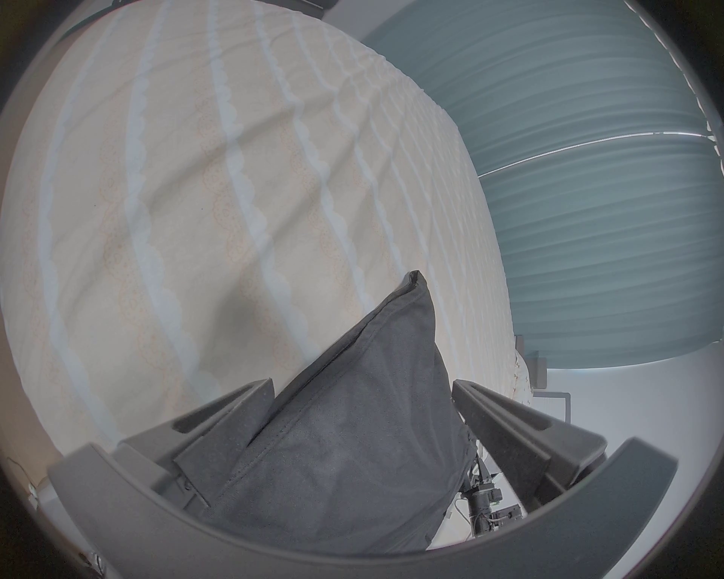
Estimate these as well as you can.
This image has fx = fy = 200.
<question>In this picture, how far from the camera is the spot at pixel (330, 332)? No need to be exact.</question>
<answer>around 7 in</answer>
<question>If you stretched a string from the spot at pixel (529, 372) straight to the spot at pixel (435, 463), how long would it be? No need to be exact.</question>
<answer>around 67 in</answer>
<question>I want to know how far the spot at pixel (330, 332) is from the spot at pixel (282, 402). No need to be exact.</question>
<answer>around 3 in</answer>
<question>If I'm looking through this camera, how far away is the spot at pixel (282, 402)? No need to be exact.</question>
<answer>around 5 in</answer>
